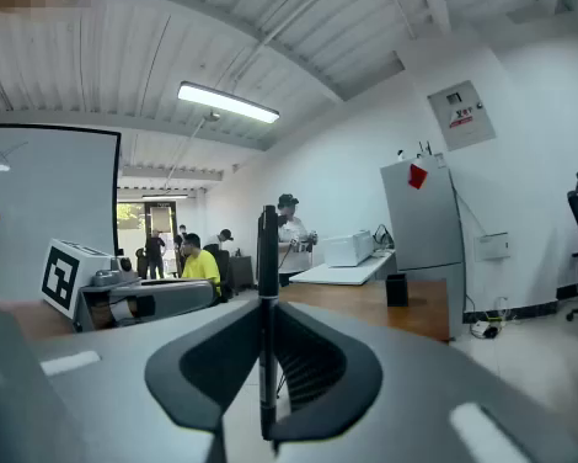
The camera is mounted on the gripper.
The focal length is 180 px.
From the camera, how far is the surface at [357, 223]?
2.34 metres

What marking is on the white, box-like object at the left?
A black and white square code marker

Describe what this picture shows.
A gripper holds a dark pen-like object upright in a workshop or office room, with several people, a table and a gray fridge in the background.

Is the pen holder located at [396, 291] less than 2 metres from the camera?
yes

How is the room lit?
It is lit by a bright ceiling light, with some daylight coming in at the far end.

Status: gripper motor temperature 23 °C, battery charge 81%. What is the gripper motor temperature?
The gripper motor temperature is 23 °C.

